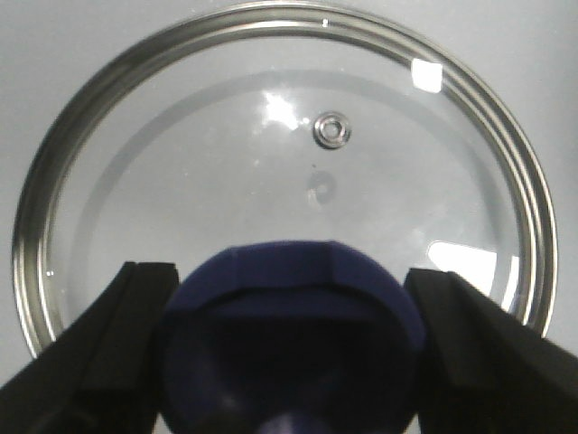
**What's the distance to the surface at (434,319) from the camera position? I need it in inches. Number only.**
3.6

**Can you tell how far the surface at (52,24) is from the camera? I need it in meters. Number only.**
0.152

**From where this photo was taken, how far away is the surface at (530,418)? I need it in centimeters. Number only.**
7.1

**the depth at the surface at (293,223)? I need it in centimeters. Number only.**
16.0

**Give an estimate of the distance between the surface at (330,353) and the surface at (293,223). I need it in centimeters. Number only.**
8.1

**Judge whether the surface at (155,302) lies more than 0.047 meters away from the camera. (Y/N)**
Y

